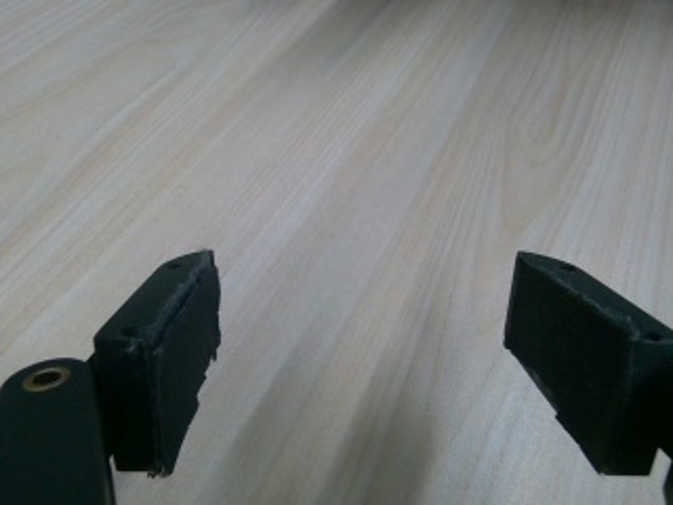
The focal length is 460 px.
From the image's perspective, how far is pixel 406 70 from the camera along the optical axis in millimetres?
214

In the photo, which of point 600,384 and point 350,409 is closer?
point 600,384

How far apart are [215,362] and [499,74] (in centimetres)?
18.2

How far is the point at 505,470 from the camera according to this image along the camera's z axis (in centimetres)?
12.2

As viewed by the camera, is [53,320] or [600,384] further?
[53,320]

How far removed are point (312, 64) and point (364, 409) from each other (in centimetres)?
15.7

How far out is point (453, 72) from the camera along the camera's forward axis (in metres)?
0.216

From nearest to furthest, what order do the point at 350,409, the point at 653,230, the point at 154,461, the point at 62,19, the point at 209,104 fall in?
the point at 154,461
the point at 350,409
the point at 653,230
the point at 209,104
the point at 62,19

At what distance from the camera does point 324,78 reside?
0.206 m

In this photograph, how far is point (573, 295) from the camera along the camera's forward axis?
81 mm

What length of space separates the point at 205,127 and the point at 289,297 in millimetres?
85

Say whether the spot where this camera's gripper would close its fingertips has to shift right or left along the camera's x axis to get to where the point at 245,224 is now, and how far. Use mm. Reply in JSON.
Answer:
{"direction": "left", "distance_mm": 39}

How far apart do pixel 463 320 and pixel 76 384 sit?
11.3 centimetres

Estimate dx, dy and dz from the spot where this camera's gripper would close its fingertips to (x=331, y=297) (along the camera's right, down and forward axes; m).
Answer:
(-0.008, 0.007, 0.033)

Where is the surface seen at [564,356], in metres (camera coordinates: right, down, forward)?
(0.041, 0.019, 0.083)

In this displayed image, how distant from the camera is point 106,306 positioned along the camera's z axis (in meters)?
0.139

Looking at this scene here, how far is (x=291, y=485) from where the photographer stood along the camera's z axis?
4.57 inches

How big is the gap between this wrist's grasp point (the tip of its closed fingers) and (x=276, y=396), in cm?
4.3

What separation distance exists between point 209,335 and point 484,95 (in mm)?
173

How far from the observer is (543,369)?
0.293 ft

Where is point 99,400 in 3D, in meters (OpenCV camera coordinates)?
(-0.033, 0.021, 0.062)

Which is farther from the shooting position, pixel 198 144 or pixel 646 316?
pixel 198 144

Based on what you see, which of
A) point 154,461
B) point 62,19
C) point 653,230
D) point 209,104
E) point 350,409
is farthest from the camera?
point 62,19

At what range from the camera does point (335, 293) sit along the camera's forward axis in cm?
14.7

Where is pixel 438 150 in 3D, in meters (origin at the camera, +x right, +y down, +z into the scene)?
(0.041, -0.041, 0.186)

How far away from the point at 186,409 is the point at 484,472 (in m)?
0.085

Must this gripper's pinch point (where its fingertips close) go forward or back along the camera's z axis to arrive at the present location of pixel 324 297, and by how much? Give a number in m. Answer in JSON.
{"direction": "forward", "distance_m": 0.033}
